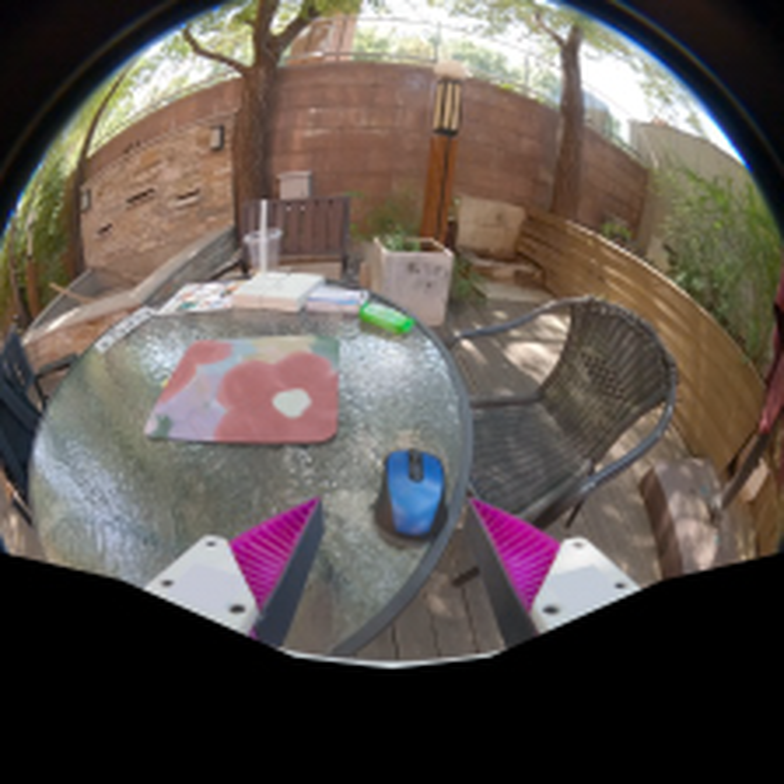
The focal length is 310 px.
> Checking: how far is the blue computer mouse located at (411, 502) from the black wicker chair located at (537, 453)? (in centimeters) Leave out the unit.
66.7
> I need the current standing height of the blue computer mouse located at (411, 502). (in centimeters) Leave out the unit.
3.3
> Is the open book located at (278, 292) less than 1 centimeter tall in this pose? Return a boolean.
False
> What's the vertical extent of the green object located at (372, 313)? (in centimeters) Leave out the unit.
2.2
